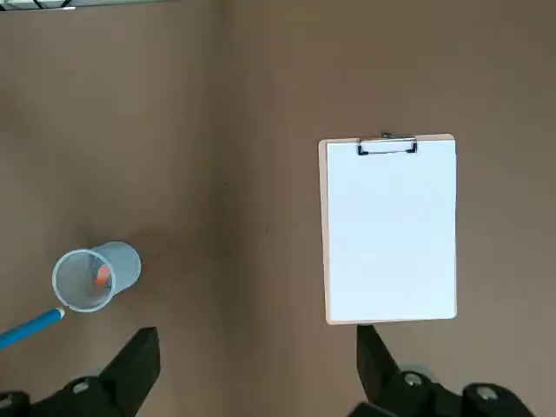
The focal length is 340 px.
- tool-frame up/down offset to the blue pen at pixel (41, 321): down 11 cm
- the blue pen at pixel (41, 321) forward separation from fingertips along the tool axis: 24 cm
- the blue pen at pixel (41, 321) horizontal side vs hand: left
